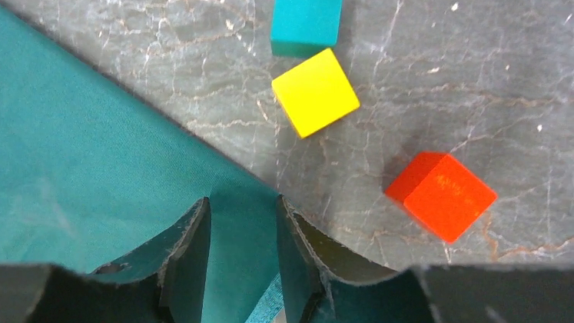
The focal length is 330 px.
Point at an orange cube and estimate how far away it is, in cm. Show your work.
Location: (436, 190)
Edge pixels: (418, 221), (464, 167)
Size in pixels = √((464 − 418)² + (221 − 167)²) = 71 px
True size ≈ 2.6 cm
Depth = focal length × true size / size in pixels = 330 × 2.6 / 71 = 12.1 cm
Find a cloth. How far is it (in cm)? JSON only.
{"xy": [64, 172], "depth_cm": 16.5}
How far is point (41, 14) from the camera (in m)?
0.160
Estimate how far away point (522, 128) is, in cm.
14.1
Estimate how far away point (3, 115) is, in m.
0.166
